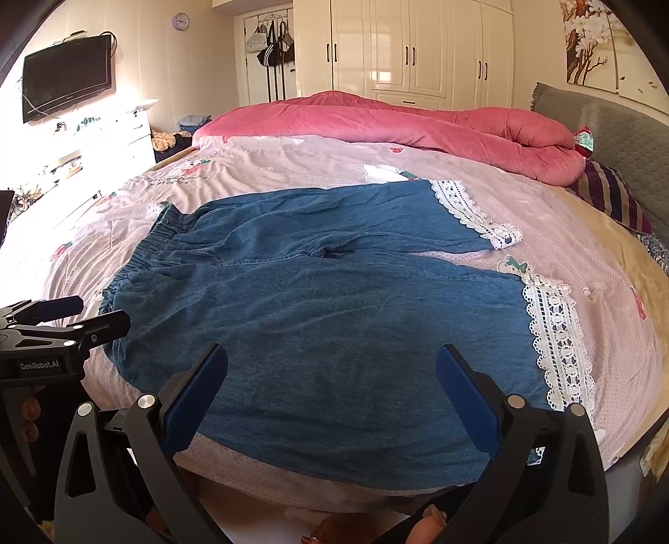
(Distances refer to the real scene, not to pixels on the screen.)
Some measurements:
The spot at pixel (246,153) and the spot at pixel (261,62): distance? Approximately 307.4 centimetres.
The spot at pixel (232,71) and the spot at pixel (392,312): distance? Approximately 372.9 centimetres.
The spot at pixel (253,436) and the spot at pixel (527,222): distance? Approximately 47.1 centimetres.
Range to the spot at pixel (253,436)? Around 13.9 centimetres.
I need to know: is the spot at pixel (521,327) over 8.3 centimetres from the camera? Yes.
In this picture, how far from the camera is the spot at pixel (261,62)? Approximately 239.6 centimetres.
